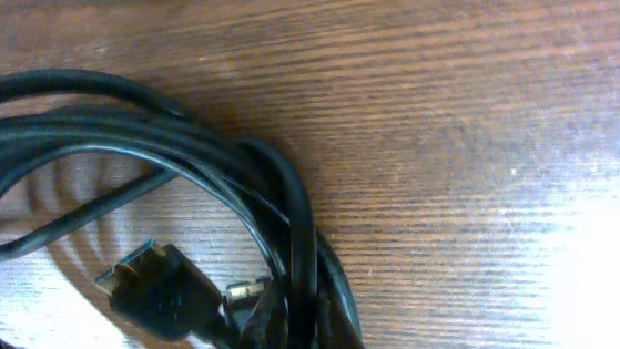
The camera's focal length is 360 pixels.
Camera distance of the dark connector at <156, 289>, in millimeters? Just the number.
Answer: 110
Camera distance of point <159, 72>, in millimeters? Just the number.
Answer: 111
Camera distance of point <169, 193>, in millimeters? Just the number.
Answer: 118
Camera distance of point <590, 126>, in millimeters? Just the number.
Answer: 91
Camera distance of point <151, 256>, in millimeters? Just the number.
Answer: 111
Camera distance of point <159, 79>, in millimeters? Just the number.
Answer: 112
